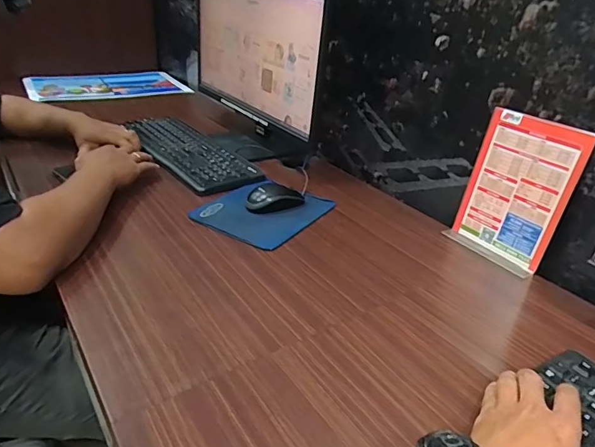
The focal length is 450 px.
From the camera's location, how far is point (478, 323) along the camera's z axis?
0.588 metres

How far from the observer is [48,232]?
555 mm

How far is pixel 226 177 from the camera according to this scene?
876 millimetres

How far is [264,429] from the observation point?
41.3cm

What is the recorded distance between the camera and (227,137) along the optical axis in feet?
3.528

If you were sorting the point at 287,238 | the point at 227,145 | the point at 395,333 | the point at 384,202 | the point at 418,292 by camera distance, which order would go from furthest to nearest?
1. the point at 227,145
2. the point at 384,202
3. the point at 287,238
4. the point at 418,292
5. the point at 395,333

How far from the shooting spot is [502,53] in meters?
0.676

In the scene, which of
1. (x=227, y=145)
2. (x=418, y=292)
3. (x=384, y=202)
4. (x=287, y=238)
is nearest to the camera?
(x=418, y=292)

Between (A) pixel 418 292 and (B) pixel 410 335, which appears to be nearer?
(B) pixel 410 335

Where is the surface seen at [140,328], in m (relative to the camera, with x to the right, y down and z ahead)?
(-0.179, 0.120, 0.510)

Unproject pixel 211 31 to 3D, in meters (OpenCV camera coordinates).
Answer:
(-0.206, -0.460, 1.089)

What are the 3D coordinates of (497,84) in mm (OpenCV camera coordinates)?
(303, -210, 692)

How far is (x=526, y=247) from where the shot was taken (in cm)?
68.2

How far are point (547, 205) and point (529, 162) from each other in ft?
0.227

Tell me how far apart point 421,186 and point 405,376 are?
45.9cm

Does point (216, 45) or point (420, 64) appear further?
point (216, 45)

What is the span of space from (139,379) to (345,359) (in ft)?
0.715

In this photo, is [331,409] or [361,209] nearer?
[331,409]

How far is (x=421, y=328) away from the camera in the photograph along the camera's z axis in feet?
1.839

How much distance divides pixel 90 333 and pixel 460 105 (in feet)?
2.110

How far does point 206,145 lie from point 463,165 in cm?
54.4

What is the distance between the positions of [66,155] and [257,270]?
649 mm

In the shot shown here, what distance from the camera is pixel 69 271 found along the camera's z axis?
0.598m
